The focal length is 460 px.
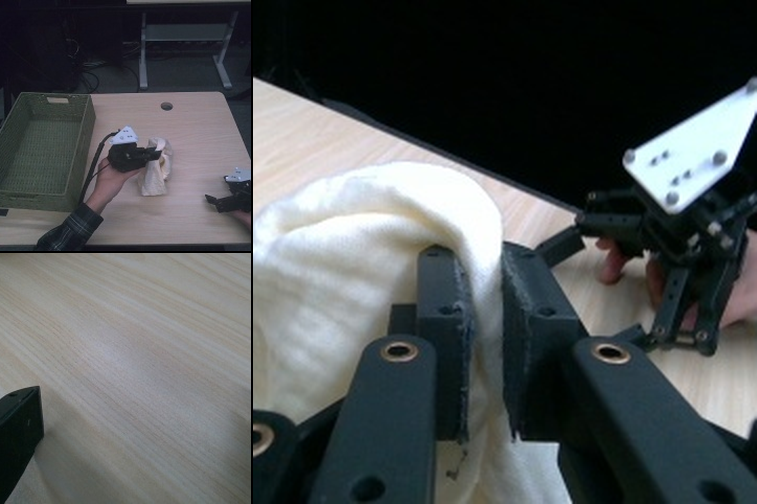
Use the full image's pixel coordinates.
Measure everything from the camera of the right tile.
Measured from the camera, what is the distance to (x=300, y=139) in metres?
0.420

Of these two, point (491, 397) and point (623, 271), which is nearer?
point (491, 397)

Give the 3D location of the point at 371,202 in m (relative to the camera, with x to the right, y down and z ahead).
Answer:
(-0.033, -0.012, 0.110)

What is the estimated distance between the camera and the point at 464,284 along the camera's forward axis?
0.306 feet

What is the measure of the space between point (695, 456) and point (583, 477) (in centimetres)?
2.2

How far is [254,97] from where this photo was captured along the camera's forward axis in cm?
45.8

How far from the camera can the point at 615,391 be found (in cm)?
6.6

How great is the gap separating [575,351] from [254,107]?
19.11 inches

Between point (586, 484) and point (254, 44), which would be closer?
point (586, 484)

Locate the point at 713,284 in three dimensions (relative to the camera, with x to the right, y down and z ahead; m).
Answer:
(0.122, 0.019, 0.291)

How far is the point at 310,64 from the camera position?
55.97 inches

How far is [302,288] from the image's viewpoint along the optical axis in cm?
11.2

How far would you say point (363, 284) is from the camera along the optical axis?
0.357 ft

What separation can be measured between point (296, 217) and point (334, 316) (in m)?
0.029

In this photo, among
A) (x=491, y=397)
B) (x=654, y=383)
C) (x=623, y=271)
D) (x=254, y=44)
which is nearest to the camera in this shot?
(x=654, y=383)

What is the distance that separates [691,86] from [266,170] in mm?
690

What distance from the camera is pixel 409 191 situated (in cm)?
10.6
